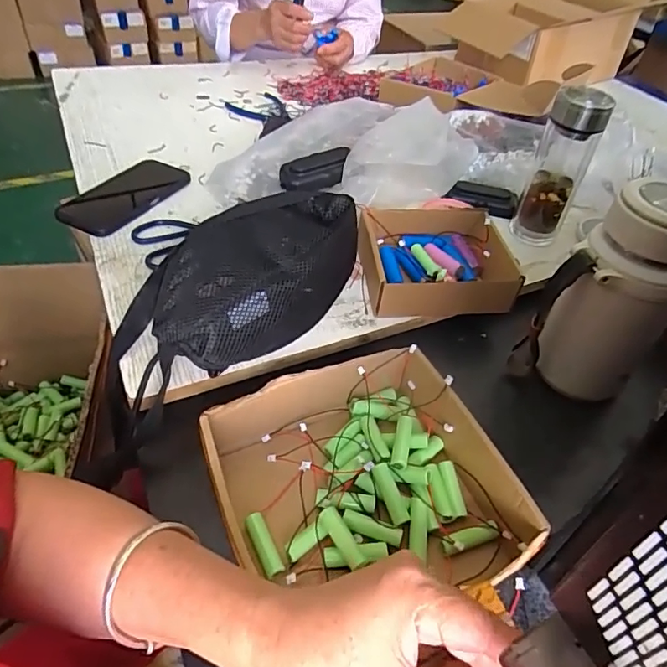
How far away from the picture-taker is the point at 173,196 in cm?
67.9

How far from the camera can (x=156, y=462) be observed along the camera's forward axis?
457mm

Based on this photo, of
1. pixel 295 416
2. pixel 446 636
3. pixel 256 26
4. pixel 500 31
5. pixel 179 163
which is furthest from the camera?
pixel 500 31

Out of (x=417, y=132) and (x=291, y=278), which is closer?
(x=291, y=278)

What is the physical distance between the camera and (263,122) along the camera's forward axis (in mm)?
864

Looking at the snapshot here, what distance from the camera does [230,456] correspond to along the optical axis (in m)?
0.453

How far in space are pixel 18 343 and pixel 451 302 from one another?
58.8 cm

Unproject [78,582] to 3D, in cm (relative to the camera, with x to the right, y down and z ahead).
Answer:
(-13.3, 13.0, 27.9)

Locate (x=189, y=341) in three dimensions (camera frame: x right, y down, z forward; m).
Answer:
(-0.119, 0.006, 0.429)

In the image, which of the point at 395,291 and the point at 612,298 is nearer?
the point at 612,298

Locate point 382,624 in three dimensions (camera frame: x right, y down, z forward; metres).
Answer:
(0.021, 0.124, 0.221)

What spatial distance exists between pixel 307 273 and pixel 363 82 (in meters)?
0.721

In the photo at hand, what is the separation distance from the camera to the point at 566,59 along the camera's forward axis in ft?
3.282

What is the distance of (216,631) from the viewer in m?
0.244

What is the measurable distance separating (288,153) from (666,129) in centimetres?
83.6

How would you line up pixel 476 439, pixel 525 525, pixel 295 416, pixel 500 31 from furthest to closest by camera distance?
pixel 500 31 → pixel 295 416 → pixel 476 439 → pixel 525 525

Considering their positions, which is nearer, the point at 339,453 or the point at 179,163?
the point at 339,453

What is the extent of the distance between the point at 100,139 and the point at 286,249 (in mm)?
481

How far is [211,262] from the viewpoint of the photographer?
49.1 cm

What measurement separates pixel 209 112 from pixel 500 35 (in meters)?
0.779

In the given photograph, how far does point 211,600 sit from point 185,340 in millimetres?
225

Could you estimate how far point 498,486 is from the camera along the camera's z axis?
0.395 meters

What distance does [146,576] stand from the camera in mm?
270
